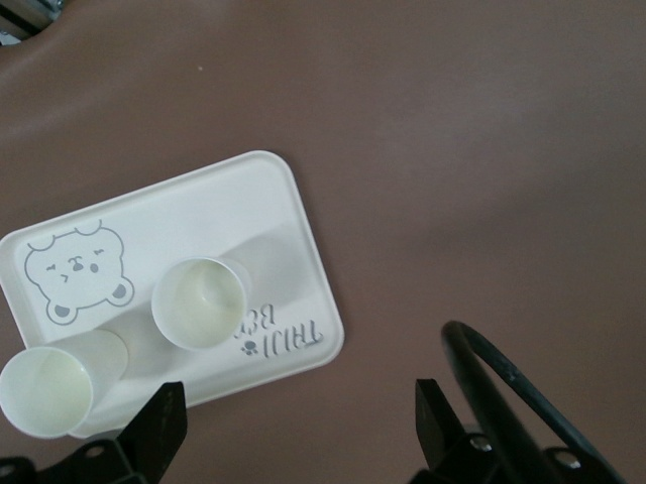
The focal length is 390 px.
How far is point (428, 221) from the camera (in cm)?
39.0
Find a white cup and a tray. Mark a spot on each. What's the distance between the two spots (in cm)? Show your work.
White cup: at (52, 383), depth ~ 35.5 cm
Tray: at (234, 209), depth ~ 38.7 cm
Gap in the image plane ~ 22.9 cm
Depth gap = 38.7 - 35.5 = 3.2 cm
Straight-line distance = sqrt(gap in the image plane**2 + depth gap**2) = sqrt(22.9**2 + 3.2**2) = 23.1 cm
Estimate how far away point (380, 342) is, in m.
0.399
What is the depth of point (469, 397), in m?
0.099
